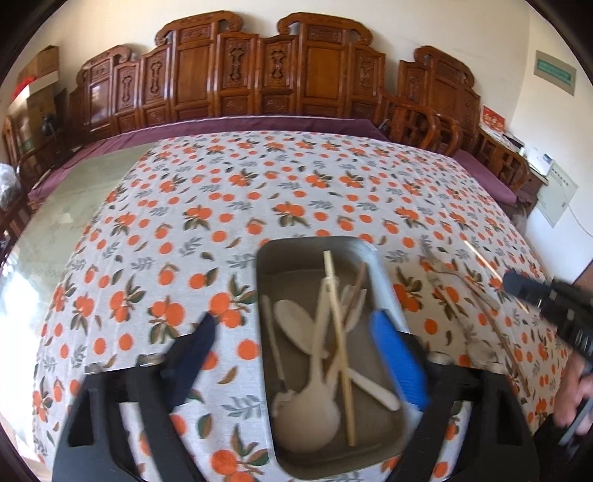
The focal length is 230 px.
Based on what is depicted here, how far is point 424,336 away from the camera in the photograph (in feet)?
0.718

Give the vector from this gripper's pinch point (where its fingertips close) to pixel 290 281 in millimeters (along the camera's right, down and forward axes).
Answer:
(-6, -2, 124)

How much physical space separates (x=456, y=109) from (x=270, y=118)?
122.8cm

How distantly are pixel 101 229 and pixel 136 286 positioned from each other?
0.170 metres

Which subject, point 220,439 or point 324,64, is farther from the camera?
point 324,64

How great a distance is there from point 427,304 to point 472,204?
38.0 cm

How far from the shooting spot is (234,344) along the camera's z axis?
203 mm

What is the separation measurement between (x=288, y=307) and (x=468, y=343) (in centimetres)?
23.3

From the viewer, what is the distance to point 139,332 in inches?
7.65

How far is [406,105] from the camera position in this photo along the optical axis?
0.770 meters

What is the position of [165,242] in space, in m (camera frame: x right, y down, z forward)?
(-0.181, -0.013, 0.280)

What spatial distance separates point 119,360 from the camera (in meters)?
0.167

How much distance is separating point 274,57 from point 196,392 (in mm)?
1350

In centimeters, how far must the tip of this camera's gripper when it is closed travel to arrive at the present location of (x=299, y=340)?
7.8

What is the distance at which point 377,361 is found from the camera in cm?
20.0

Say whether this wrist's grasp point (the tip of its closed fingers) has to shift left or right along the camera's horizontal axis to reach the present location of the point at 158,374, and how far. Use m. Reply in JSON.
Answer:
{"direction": "left", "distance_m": 0.052}

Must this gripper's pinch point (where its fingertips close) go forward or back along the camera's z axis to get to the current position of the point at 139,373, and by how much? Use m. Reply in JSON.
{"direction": "back", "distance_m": 0.068}

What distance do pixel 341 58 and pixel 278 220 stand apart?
1174 millimetres

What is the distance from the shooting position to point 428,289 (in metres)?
0.262

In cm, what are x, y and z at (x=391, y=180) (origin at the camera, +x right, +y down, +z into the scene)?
(20.2, -15.3, 43.8)

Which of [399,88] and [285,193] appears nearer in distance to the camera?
[285,193]

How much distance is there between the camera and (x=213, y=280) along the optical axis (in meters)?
0.249

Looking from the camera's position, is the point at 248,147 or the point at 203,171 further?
the point at 248,147

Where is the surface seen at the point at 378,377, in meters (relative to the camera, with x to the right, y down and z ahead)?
(0.080, 0.122, 0.188)

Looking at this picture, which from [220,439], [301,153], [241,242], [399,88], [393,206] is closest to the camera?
[220,439]

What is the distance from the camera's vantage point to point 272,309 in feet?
0.758

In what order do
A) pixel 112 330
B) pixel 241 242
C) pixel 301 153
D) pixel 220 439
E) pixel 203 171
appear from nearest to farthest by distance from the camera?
pixel 220 439
pixel 112 330
pixel 241 242
pixel 203 171
pixel 301 153
